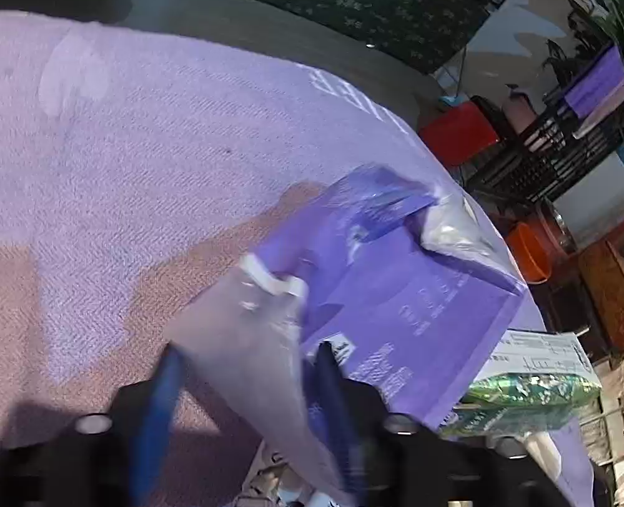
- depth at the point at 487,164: 143.4 cm
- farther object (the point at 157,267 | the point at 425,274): the point at 425,274
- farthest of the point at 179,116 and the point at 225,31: the point at 225,31
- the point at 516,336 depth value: 18.0 cm
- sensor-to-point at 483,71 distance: 229.1 cm
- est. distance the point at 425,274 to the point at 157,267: 11.8 cm
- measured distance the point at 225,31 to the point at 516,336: 152.6 cm
